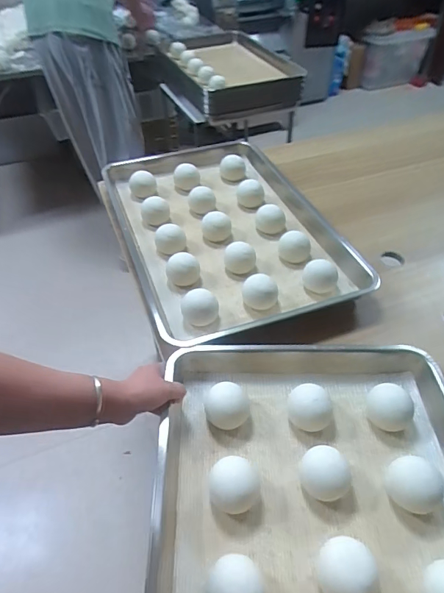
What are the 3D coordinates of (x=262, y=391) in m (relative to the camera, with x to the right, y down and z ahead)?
(0.059, 0.140, 0.606)

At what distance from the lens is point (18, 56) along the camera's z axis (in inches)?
69.95

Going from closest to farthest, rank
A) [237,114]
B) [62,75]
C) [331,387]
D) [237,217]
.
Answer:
[331,387], [237,217], [237,114], [62,75]

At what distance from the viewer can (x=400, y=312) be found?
0.71m

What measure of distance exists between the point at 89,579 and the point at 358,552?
989 millimetres

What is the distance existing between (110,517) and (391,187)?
1191 millimetres

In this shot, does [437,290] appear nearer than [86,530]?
Yes

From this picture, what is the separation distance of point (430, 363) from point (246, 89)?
1.21m

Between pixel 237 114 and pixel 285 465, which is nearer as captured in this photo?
pixel 285 465

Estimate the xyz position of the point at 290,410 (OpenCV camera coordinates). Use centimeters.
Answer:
(9.3, 15.4, 55.9)

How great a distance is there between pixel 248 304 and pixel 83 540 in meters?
0.94

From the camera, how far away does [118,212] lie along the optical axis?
88.5 centimetres

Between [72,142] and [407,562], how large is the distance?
2.02m

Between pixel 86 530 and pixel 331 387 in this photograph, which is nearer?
pixel 331 387

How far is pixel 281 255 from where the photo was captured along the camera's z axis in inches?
31.72

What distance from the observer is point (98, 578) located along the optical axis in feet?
3.69

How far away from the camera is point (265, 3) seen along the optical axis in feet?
6.95

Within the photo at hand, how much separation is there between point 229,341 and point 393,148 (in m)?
0.79

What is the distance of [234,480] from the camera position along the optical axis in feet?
1.61

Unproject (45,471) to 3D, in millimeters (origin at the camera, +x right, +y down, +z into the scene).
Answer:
(-534, 528, 1242)

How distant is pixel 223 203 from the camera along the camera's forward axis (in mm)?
929

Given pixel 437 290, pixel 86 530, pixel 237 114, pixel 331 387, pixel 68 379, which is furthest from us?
pixel 237 114

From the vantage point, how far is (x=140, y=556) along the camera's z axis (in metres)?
1.16
